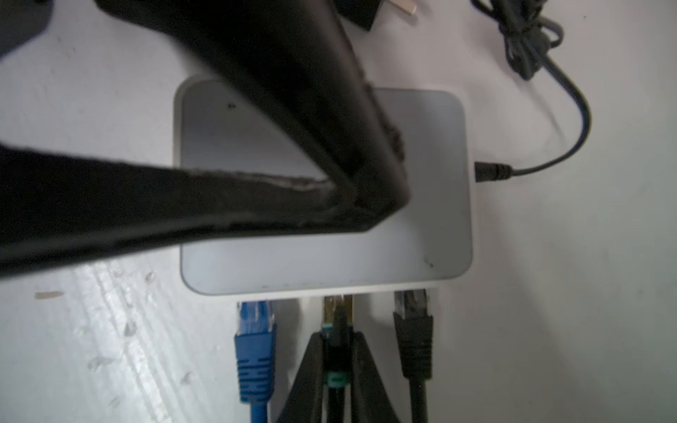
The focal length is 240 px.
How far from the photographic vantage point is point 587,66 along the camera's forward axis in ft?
0.47

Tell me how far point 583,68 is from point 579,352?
152 mm

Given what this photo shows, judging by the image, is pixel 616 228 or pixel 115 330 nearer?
pixel 115 330

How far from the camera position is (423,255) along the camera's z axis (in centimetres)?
8.6

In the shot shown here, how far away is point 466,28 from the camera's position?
0.430ft

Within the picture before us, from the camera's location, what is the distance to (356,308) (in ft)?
0.33

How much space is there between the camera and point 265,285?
0.08 metres

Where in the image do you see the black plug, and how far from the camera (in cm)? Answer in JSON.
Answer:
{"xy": [337, 322], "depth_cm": 8.7}

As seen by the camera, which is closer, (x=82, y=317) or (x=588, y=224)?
(x=82, y=317)

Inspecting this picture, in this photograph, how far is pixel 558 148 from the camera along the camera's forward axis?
0.13 m

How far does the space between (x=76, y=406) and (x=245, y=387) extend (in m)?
0.06

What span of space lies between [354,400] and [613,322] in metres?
0.15

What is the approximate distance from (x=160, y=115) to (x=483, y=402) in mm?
182

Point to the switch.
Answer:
(421, 226)

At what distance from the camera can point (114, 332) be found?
8.6 centimetres

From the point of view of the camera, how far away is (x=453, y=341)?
0.11 meters

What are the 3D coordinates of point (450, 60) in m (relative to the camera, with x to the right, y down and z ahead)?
(0.061, -0.074, 0.127)

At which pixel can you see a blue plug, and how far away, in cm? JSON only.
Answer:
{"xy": [255, 348], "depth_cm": 8.3}

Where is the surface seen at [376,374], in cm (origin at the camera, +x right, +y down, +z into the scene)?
(1.2, 4.7, 7.1)

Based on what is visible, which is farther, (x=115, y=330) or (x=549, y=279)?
(x=549, y=279)
